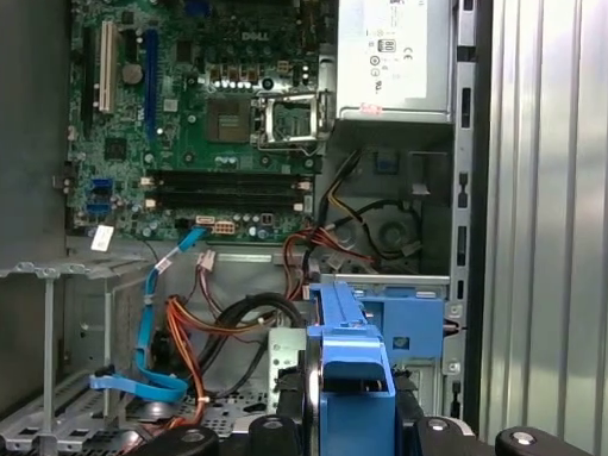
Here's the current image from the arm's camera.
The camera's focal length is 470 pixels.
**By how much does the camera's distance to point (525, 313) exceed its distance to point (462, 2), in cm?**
About 17cm.

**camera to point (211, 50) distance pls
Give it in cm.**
About 46cm.

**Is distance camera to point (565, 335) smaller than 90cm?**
Yes.

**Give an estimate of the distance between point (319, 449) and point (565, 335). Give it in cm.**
About 44cm.

